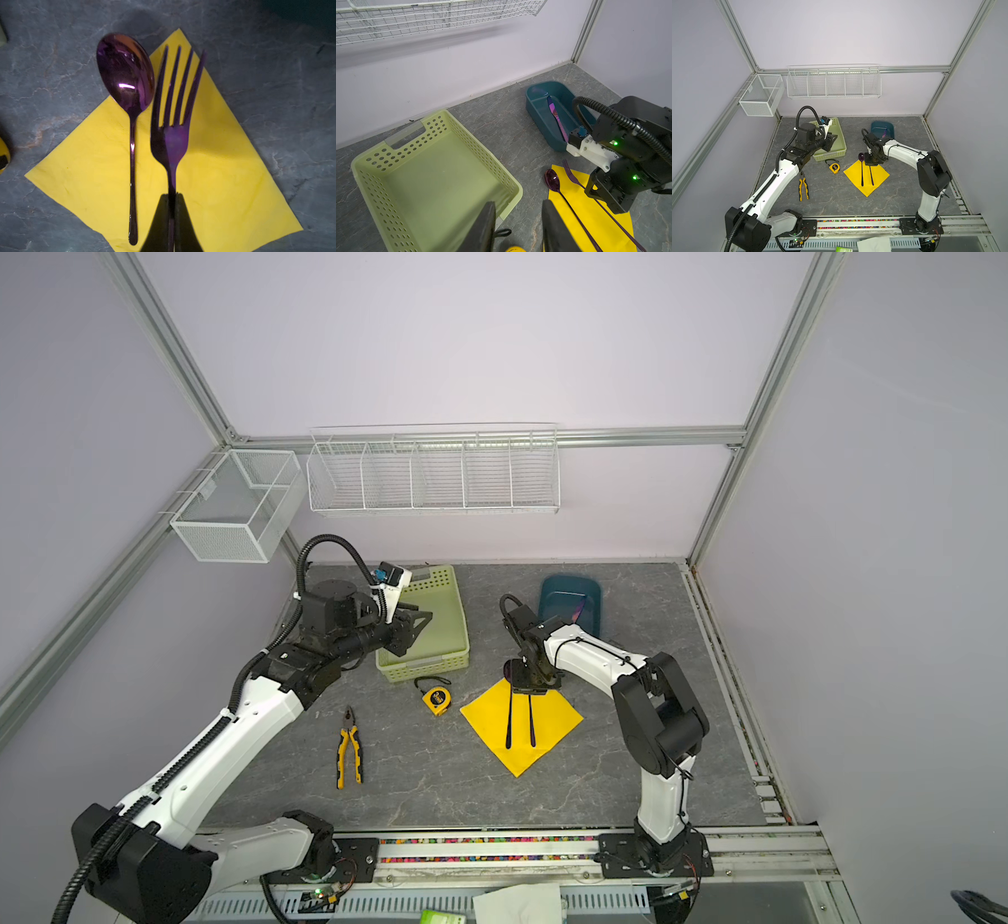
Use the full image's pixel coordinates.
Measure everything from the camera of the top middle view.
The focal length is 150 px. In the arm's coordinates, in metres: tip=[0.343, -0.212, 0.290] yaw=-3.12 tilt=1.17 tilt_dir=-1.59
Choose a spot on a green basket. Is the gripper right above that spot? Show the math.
Green basket: at (378, 196)
Going straight down, the gripper lands at: (505, 244)
Error right in the image ≈ -0.257 m
Error up in the image ≈ 0.072 m
Image right, in the arm's axes = (cos(yaw), sin(yaw)) = (cos(-3.12), sin(-3.12)) = (-1.000, -0.022)
Image up, in the arm's axes = (-sin(yaw), cos(yaw)) = (0.022, -1.000)
Move = error right * image right + error up * image up = -0.257 * (-1.000, -0.022) + 0.072 * (0.022, -1.000) = (0.259, -0.066) m
Target = tip + move = (0.343, -0.212) + (0.259, -0.066) = (0.602, -0.278) m
Distance to move = sqrt(0.259^2 + (-0.066)^2) = 0.267 m
Lined up (within 0.02 m)? 0.267 >= 0.02, so no
